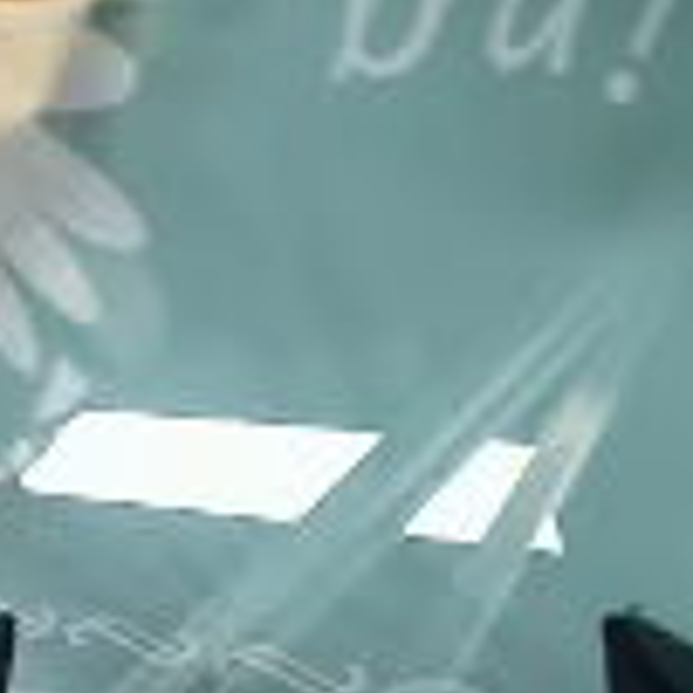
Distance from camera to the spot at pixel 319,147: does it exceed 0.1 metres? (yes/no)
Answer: yes
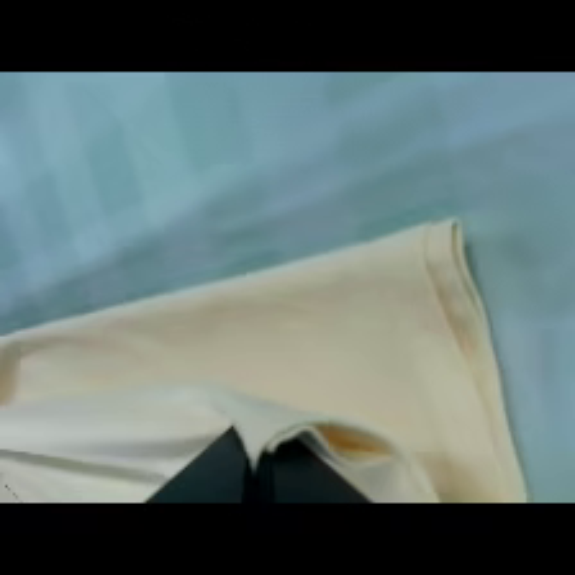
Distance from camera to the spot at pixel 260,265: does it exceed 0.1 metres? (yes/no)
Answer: yes
